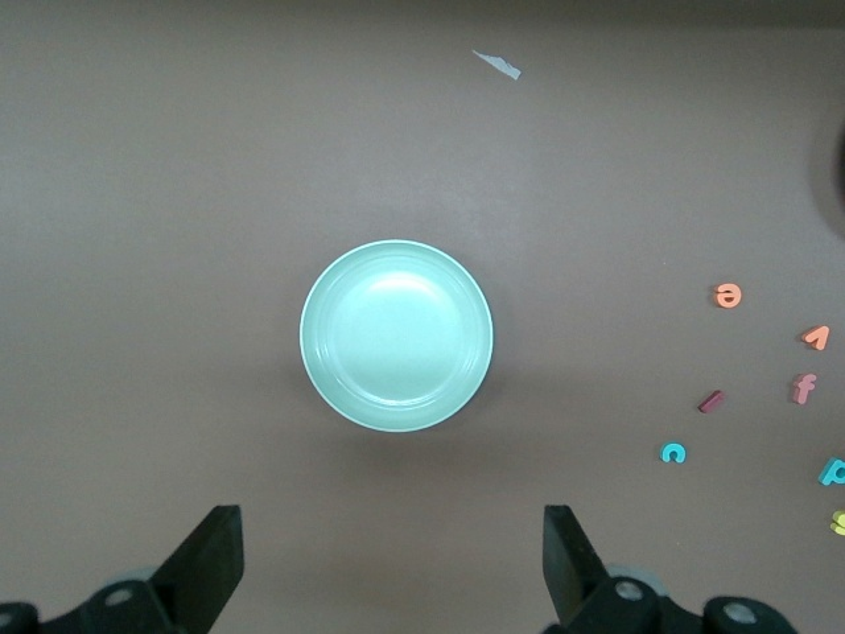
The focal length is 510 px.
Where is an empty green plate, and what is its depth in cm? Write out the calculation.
Pixel: (395, 333)
Opposite edges: (328, 267), (465, 404)
Span in the image = sqrt((465 - 328)^2 + (404 - 267)^2) = 194 px
Physical span: about 19.8 cm
Distance from the camera = focal length * physical span / span in the image = 510 * 19.8 / 194 = 52.1 cm
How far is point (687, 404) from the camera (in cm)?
54.7
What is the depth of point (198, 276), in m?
0.545
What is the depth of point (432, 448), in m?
0.556
